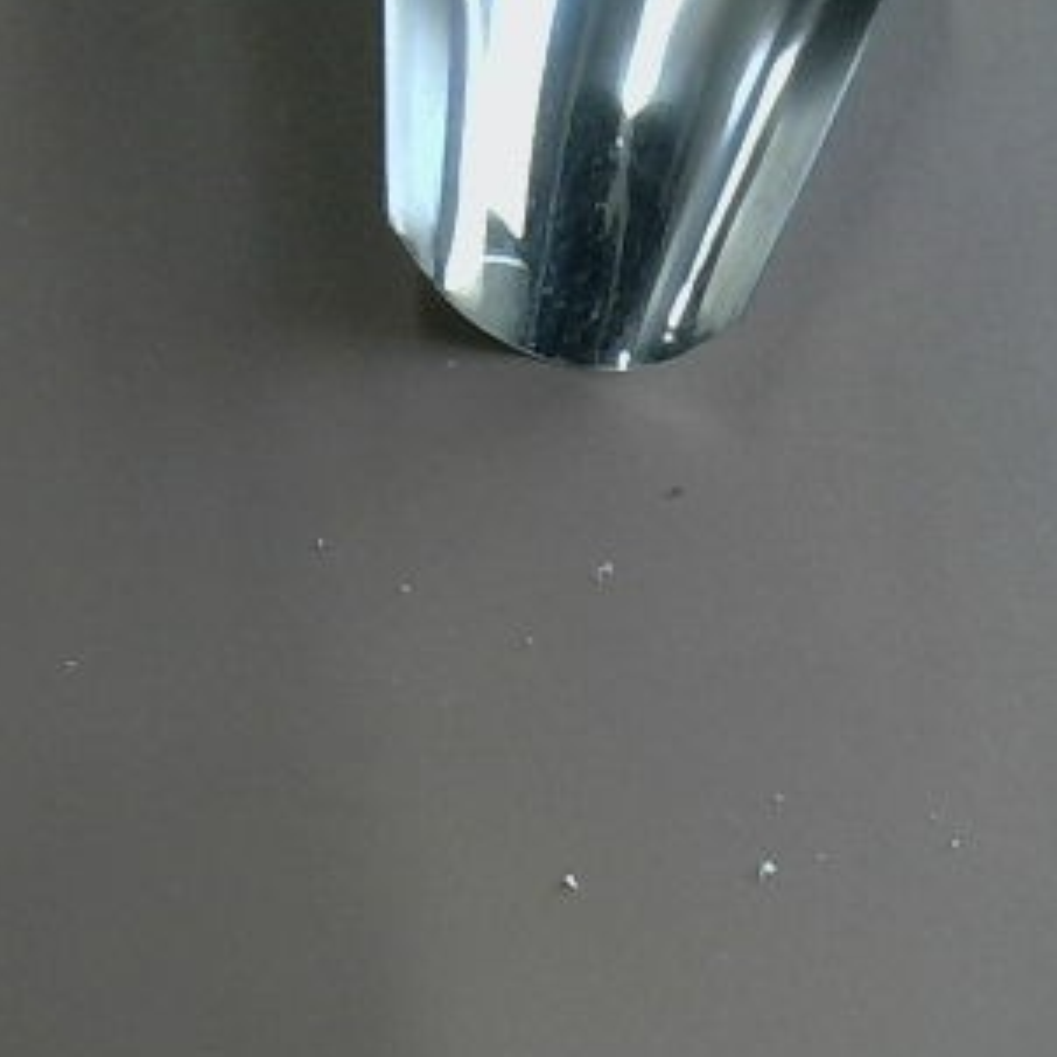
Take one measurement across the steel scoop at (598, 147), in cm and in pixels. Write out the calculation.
Actual size ~ 7.9 cm
Edge pixels: (386, 147), (817, 147)
Size in the image = 817 - 386 = 431 px
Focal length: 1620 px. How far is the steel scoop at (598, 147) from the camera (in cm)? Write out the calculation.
Distance = focal length * actual size / size in the image = 1620 * 7.9 / 431 = 29.7 cm
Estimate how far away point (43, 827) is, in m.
0.32
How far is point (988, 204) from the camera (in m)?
0.32
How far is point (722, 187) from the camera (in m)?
0.30
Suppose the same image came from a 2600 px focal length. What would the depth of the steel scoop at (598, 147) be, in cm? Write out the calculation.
Distance = focal length * actual size / size in the image = 2600 * 7.9 / 431 = 47.7 cm
